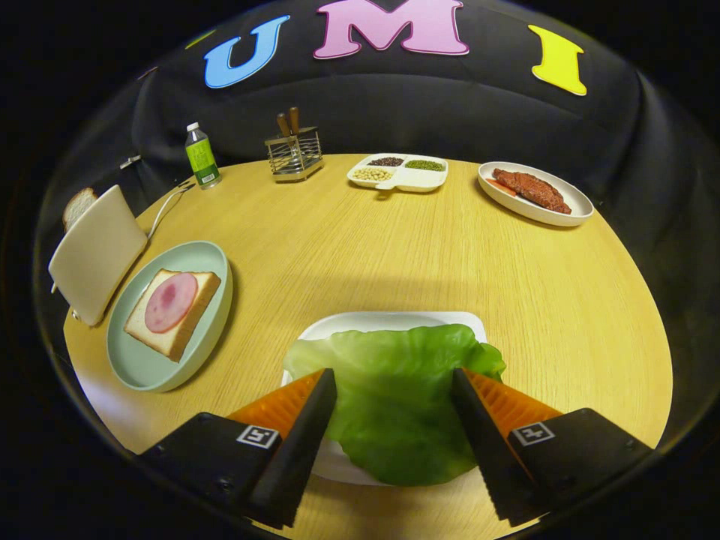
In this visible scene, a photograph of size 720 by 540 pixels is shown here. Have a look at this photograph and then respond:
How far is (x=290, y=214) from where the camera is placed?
0.346m

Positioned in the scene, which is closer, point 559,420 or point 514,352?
point 559,420

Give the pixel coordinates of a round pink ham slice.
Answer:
(172, 301)

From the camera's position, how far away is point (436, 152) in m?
0.536

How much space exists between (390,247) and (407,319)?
11.1cm

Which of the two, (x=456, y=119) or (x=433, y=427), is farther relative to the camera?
(x=456, y=119)

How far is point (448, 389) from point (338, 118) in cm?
67.3

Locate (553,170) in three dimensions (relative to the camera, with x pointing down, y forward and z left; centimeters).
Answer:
(-32.5, 46.0, -50.6)

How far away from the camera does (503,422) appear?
0.070 m

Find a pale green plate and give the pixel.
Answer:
(136, 359)

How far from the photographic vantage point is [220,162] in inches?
27.35

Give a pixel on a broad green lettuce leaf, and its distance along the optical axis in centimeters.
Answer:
(394,405), 12.4 centimeters

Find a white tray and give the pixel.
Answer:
[376,322]

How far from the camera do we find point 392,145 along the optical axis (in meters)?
0.551

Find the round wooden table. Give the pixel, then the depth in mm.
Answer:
[376,240], 277 mm

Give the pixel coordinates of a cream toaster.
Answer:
(97, 251)

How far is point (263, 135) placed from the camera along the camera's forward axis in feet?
1.941

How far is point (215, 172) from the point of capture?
520mm

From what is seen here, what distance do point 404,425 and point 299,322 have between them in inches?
5.01

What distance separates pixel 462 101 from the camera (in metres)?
0.409

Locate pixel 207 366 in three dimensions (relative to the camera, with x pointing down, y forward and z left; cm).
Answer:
(9.3, 17.1, 13.9)

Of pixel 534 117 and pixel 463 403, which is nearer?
pixel 463 403

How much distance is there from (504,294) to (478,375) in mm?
112
